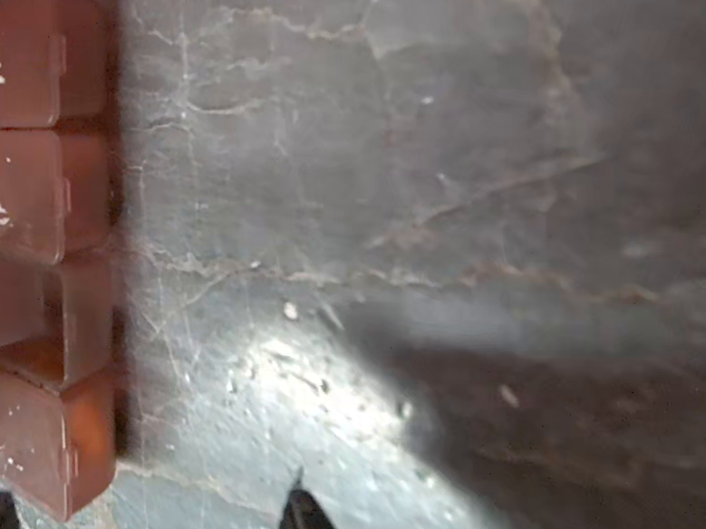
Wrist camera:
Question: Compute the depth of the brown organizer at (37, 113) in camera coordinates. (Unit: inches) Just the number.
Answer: 4.6

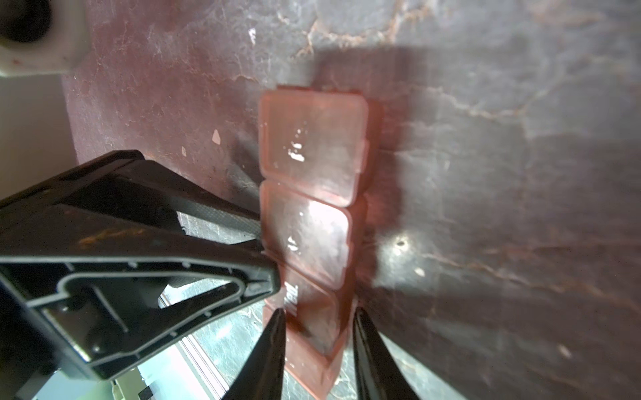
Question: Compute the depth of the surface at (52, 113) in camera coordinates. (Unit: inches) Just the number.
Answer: 17.1

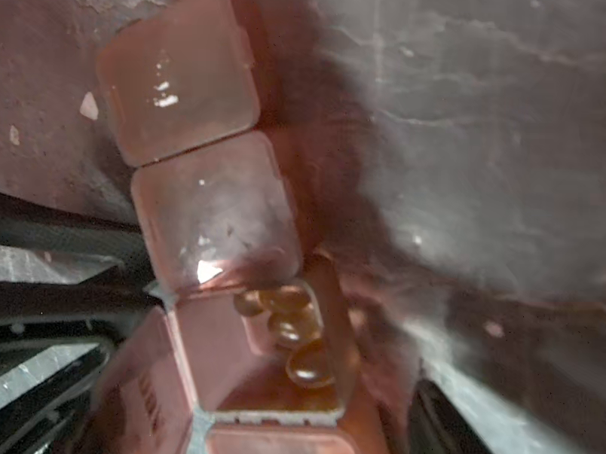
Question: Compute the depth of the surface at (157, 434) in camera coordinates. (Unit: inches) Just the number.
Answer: 4.5

